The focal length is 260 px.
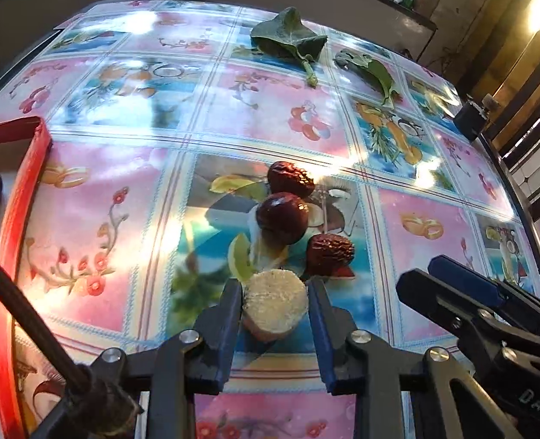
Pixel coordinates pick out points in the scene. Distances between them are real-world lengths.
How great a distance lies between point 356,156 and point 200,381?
20.7 centimetres

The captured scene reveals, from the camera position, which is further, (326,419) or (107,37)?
(107,37)

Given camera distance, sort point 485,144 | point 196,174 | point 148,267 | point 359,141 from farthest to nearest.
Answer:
1. point 485,144
2. point 359,141
3. point 196,174
4. point 148,267

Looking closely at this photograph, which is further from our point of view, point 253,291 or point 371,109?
point 371,109

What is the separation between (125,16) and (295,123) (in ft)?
1.142

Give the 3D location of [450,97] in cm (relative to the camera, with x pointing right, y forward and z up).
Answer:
(35.8, 39.5, 24.2)

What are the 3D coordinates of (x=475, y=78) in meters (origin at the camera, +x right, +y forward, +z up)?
(1.021, 0.877, 0.702)

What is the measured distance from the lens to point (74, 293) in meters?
0.109

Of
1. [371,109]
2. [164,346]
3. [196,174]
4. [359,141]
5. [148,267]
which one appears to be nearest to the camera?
[164,346]

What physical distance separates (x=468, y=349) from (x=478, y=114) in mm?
412

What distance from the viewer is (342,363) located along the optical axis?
0.067 meters

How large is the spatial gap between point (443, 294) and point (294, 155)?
141 millimetres

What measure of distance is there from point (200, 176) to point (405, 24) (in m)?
1.315

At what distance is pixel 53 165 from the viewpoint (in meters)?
0.142

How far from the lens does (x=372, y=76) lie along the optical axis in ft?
1.043

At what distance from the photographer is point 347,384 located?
0.061m

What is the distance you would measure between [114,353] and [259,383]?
0.251 feet

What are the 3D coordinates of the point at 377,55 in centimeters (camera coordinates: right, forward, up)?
(18.3, 36.5, 28.3)

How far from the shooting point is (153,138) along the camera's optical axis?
0.174 metres

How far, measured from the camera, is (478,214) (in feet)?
0.764

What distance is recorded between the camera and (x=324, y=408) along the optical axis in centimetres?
11.0

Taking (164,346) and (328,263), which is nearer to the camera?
(164,346)

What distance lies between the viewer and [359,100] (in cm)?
27.9
